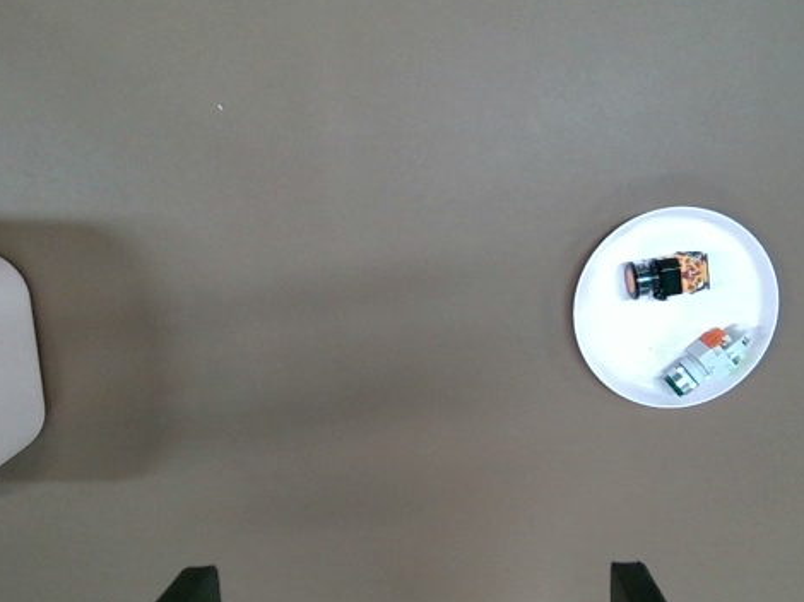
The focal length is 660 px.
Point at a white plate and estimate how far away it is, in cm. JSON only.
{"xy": [628, 337], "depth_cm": 61.4}
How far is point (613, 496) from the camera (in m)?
0.654
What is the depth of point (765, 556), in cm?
66.4
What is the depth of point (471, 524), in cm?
66.4
